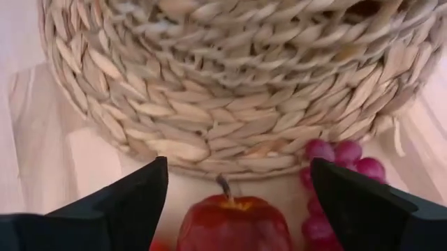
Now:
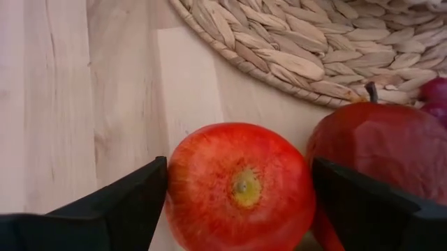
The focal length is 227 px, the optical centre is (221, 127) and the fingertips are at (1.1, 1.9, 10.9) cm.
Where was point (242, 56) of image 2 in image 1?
[134, 149]
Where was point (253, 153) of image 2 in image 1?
out of view
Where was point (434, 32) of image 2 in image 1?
[313, 86]
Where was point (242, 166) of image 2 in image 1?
out of view
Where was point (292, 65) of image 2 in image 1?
[175, 151]
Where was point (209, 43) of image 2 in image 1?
[107, 141]
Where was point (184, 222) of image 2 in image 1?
out of view
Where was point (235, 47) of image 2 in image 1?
[127, 141]
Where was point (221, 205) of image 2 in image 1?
out of view
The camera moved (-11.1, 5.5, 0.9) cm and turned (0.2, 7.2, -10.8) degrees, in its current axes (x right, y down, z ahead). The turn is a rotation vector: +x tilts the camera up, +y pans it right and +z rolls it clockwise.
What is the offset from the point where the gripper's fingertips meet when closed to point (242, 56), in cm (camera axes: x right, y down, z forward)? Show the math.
Match in image 1: (134, 149)
Lens distortion: small
Corrected for the turn = (134, 149) rotated by (-0.2, -7.2, 10.8) degrees = (97, 131)
Parallax in x = 97 - 242 = -145 px
Pixels from centre = 97 - 221 = -124 px
Depth = (focal length · move right - pixels from centre · move ahead) / parallax = (227 · (-11.1) - (-124) · 0.9) / (-145) = (-2519.7 - (-111.6)) / (-145) = -2408.1 / (-145) = 16.6 cm
Right of the camera = (x - centre x) · depth / focal length = (242 - 221) · 16.6 / 227 = 1.5 cm
Down from the camera = (y - centre y) · depth / focal length = (56 - 127) · 16.6 / 227 = -5.2 cm
From the fingertips = (right, down, depth) - fingertips = (1.5, -5.2, 16.6) - (1.1, 1.9, 10.9) = (0.4, -7.1, 5.7) cm
Between the fingers? no
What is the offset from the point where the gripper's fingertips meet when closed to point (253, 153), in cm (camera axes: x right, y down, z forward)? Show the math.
Match in image 1: out of view, so can't triangulate
Estimated depth ≈ 9.9 cm
Right of the camera = (x - centre x) · depth / focal length = (253 - 221) · 9.9 / 227 = 1.4 cm
Down from the camera = (y - centre y) · depth / focal length = (153 - 127) · 9.9 / 227 = 1.1 cm
From the fingertips = (right, down, depth) - fingertips = (1.4, 1.1, 9.9) - (1.1, 1.9, 10.9) = (0.3, -0.8, -1.0) cm
Between the fingers? maybe
